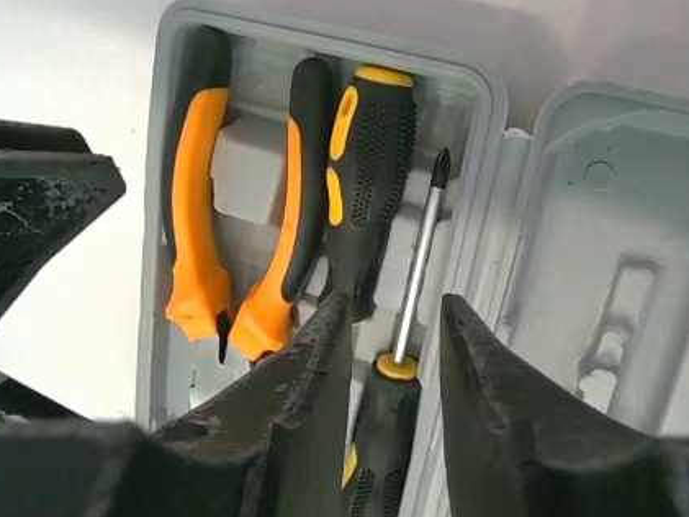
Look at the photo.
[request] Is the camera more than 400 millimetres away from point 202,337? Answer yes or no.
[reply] No
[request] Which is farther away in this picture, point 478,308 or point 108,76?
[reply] Point 108,76
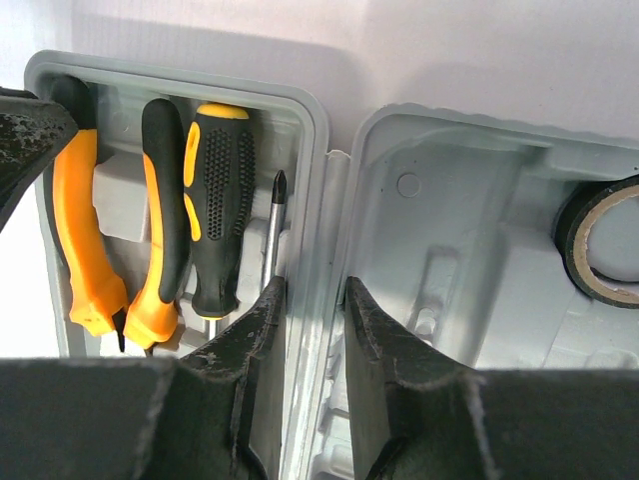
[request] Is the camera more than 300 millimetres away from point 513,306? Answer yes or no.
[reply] No
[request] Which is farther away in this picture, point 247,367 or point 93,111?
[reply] Point 93,111
